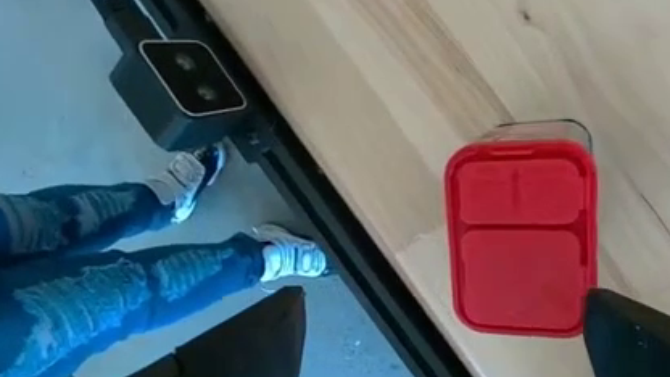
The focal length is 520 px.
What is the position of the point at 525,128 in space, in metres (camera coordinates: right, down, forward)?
(0.081, -0.026, 0.215)

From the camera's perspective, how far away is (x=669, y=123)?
204 millimetres

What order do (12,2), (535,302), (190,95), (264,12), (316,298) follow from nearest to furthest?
(535,302), (190,95), (264,12), (316,298), (12,2)

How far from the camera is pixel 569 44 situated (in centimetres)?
21.6

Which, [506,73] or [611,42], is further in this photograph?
[506,73]

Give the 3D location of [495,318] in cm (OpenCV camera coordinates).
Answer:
(5.4, 4.4, 17.0)

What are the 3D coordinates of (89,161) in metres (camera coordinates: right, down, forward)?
(-0.684, -0.071, 1.572)

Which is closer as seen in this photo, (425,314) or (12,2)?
(425,314)

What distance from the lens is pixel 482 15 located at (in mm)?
230

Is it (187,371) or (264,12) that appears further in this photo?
(264,12)

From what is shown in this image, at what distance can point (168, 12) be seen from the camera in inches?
11.71

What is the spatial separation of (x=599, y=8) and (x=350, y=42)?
0.374 feet

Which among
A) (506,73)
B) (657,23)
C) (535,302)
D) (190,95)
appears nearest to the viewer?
(535,302)

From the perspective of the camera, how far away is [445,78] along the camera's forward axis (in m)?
0.243

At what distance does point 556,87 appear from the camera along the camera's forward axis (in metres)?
0.221

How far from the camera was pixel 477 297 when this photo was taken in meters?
0.171

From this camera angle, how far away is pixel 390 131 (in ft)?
0.856

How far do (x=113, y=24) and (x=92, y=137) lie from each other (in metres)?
1.396

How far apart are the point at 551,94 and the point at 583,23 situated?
0.031 m

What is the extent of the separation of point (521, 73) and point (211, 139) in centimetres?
15.0

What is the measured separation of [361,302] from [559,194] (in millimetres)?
157

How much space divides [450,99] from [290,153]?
0.298 feet

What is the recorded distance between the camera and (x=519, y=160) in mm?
157
